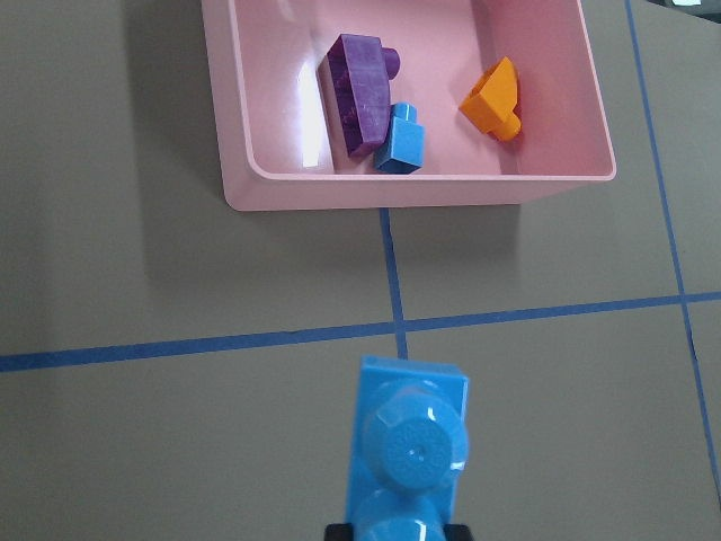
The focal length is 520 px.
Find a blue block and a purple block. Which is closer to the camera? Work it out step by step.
Blue block: pixel (409, 450), depth ≈ 14.0 cm
Purple block: pixel (364, 67), depth ≈ 43.4 cm
Compare the depths: 14.0 < 43.4
Closer: blue block
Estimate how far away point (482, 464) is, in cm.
45.9
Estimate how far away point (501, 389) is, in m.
0.48
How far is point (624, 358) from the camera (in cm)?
56.2
